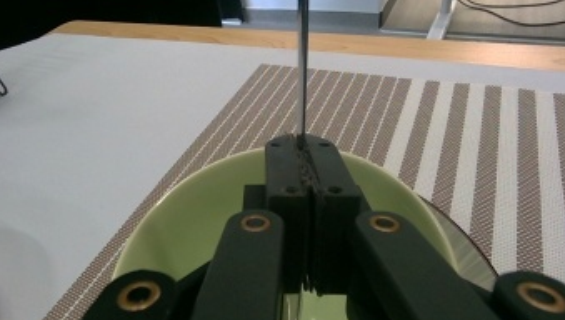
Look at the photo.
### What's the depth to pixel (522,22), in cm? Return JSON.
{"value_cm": 159.4}

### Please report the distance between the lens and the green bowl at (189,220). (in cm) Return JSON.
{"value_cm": 16.7}

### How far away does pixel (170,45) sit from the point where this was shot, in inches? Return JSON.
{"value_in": 17.5}

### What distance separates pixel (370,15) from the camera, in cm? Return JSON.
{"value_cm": 169.3}

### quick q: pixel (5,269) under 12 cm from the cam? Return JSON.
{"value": false}

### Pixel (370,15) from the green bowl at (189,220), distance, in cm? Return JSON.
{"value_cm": 174.4}

